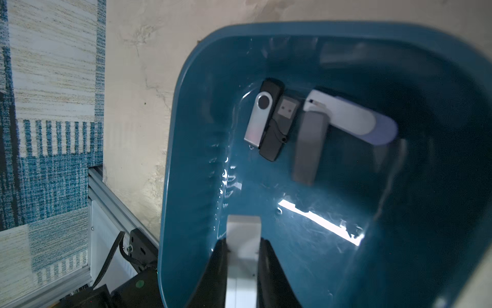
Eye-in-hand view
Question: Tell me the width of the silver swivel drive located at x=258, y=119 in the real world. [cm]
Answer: about 1.8cm

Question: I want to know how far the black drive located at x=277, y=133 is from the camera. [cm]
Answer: about 14.9cm

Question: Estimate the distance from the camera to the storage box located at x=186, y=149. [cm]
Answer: about 15.2cm

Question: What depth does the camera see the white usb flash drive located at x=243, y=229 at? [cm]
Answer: about 8.4cm

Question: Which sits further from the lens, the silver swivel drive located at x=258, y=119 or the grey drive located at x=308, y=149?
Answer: the silver swivel drive

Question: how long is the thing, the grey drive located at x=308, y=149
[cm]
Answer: about 5.3cm

